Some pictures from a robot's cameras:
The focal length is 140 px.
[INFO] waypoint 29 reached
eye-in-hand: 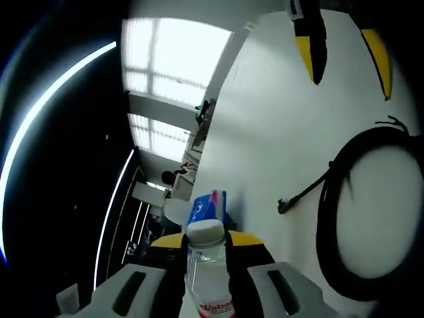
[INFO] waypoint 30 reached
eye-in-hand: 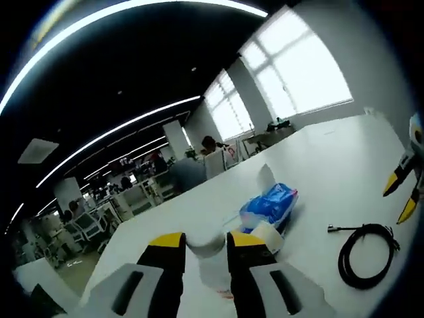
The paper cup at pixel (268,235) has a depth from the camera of 218 mm.
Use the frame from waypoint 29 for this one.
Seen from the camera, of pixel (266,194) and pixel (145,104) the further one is pixel (145,104).
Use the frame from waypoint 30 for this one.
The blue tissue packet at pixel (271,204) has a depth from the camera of 275 mm.
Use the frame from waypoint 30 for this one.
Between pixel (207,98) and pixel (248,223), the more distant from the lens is pixel (207,98).
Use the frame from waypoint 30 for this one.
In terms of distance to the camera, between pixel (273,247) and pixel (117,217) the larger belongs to pixel (117,217).
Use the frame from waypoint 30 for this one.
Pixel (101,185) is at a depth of 2818 mm.
